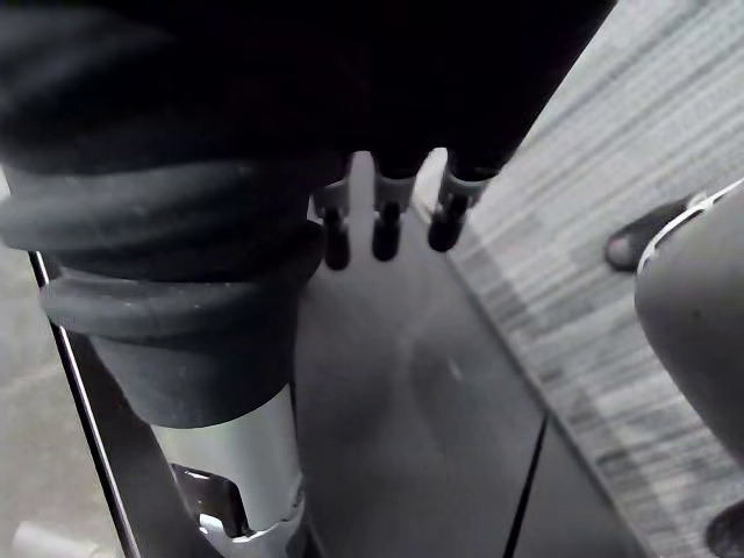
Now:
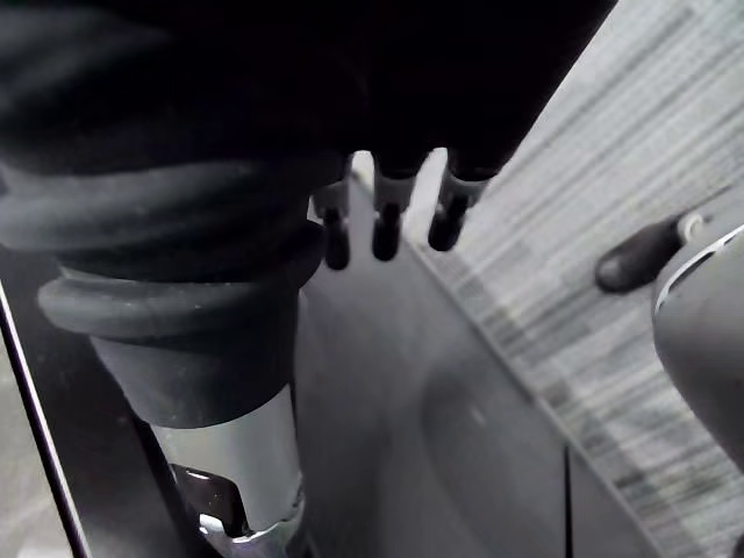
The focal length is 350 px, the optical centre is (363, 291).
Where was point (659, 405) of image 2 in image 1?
[654, 385]
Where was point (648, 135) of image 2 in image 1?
[676, 108]
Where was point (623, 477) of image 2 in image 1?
[606, 453]
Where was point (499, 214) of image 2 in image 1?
[513, 184]
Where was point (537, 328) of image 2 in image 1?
[540, 303]
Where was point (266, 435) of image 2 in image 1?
on the gripper
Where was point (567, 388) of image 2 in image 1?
[563, 364]
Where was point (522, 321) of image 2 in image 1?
[526, 295]
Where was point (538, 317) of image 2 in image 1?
[542, 292]
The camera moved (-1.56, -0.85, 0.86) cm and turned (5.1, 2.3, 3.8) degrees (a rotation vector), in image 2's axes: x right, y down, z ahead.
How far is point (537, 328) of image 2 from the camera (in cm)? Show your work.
Same point in image 1: (540, 303)
Lens distortion: small
With the camera's turn undone = (540, 303) rotated by (-5.1, -2.3, -3.8) degrees = (525, 323)
Parallax in x = 525 - 537 = -12 px
Pixels from centre = 525 - 363 = 162 px
Depth = (focal length * move right - pixels from centre * move ahead) / parallax = (350 * (-1.56) - 162 * 0.86) / (-12) = (-546 - 139.32) / (-12) = -685.32 / (-12) = 57.1 cm
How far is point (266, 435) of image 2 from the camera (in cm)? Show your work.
Same point in image 1: it moves with the camera, so can't triangulate
Depth ~ 6.7 cm
